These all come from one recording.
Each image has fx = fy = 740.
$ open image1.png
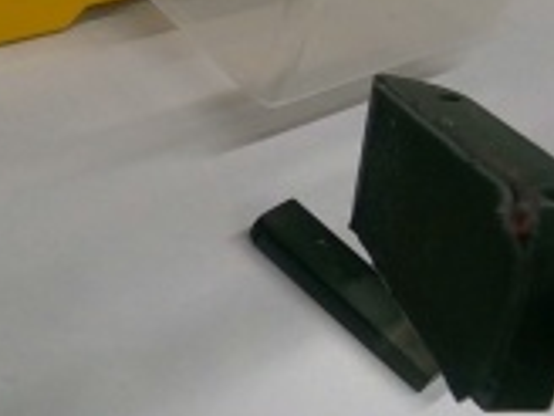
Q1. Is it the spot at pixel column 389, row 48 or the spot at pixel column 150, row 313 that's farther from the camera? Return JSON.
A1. {"value": "spot at pixel column 389, row 48"}

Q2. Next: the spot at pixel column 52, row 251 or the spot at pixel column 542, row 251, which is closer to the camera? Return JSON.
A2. {"value": "spot at pixel column 542, row 251"}

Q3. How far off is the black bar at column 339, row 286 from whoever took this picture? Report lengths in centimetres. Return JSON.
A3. {"value_cm": 20.1}

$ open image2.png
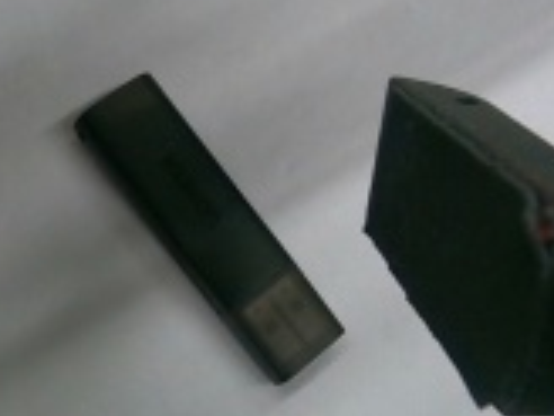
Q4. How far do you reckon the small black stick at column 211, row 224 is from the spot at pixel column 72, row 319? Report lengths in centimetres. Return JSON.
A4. {"value_cm": 3.0}

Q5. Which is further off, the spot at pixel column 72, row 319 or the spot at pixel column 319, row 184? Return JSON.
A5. {"value": "spot at pixel column 319, row 184"}

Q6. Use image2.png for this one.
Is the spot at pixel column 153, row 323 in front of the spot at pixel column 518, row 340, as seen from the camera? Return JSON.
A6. {"value": false}

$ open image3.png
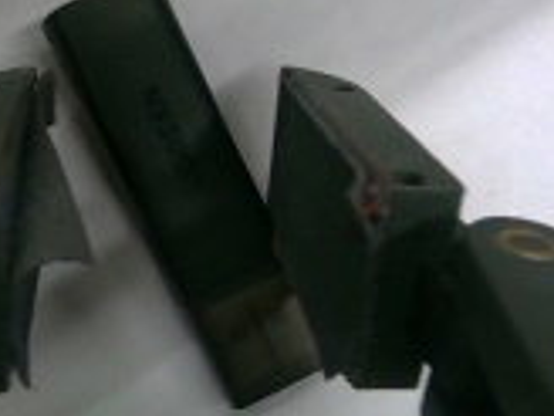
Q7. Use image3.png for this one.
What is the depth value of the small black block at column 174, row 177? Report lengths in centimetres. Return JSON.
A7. {"value_cm": 10.5}

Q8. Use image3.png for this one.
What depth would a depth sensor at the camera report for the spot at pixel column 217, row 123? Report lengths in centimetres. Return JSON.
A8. {"value_cm": 10.6}

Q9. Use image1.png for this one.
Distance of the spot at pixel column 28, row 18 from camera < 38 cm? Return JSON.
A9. {"value": true}

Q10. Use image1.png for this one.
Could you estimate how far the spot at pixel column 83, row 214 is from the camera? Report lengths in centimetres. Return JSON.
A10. {"value_cm": 20.4}

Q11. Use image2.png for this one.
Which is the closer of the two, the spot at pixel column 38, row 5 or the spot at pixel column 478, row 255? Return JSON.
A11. {"value": "spot at pixel column 478, row 255"}

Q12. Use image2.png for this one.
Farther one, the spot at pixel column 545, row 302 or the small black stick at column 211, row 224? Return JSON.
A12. {"value": "small black stick at column 211, row 224"}

